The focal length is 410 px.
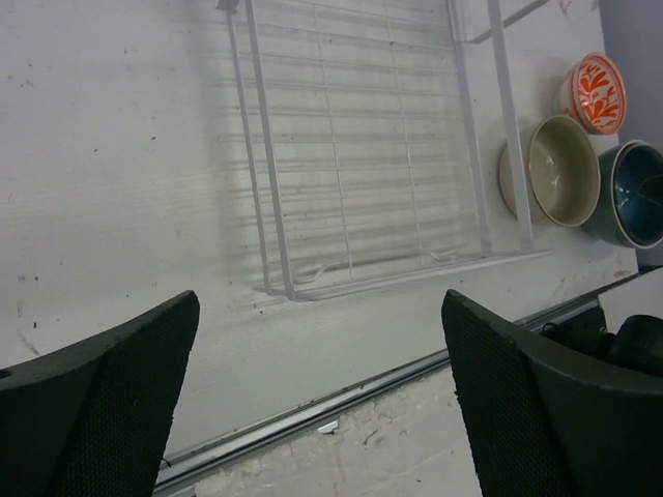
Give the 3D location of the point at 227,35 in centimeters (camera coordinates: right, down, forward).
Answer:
(-10.5, -20.5, 37.9)

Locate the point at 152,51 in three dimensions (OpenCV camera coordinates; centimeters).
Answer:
(-16.2, -17.5, 34.8)

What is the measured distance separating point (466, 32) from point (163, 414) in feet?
1.854

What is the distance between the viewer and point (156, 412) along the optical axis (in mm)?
116

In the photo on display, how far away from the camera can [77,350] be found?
9.2 centimetres

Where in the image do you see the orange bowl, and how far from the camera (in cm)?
(597, 91), 58.9 cm

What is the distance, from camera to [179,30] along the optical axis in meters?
0.359

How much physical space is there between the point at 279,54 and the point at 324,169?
0.122 metres

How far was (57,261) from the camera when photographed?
0.311 meters

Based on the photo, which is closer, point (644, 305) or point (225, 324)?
point (225, 324)

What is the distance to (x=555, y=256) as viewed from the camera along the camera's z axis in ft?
1.926

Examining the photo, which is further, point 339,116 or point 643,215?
point 643,215

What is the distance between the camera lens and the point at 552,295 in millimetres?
580

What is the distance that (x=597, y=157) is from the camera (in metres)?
0.542

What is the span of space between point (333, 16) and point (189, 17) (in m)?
0.152

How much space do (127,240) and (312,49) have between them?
26.4cm

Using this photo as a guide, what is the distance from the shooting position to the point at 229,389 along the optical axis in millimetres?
368

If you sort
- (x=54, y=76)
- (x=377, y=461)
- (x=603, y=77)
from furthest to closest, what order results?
(x=603, y=77) > (x=377, y=461) > (x=54, y=76)
